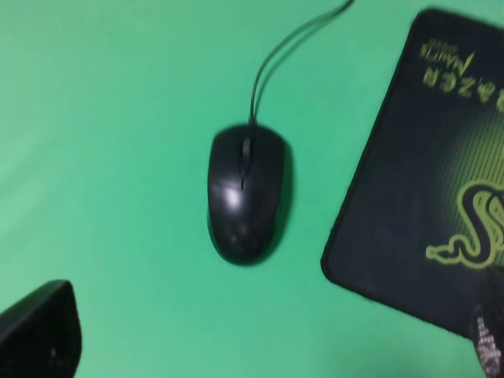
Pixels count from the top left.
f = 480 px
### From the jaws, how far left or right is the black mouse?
Roughly 8 millimetres left for the black mouse.

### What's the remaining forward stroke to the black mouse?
Still 236 millimetres.

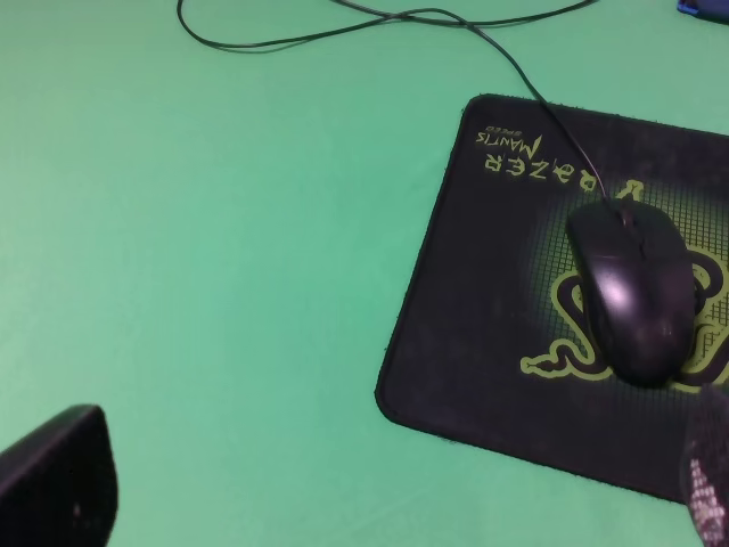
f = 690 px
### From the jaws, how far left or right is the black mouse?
Roughly 137 millimetres right for the black mouse.

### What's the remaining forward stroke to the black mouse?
Still 248 millimetres.

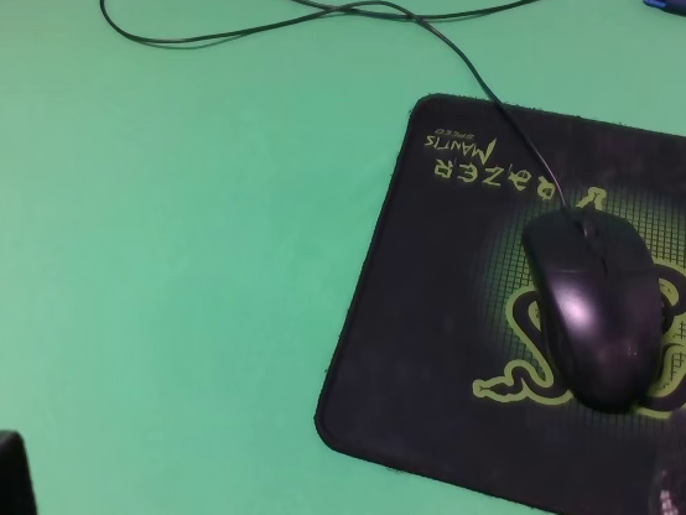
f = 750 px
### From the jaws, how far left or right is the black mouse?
Roughly 136 millimetres right for the black mouse.

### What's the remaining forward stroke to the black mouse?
Still 246 millimetres.

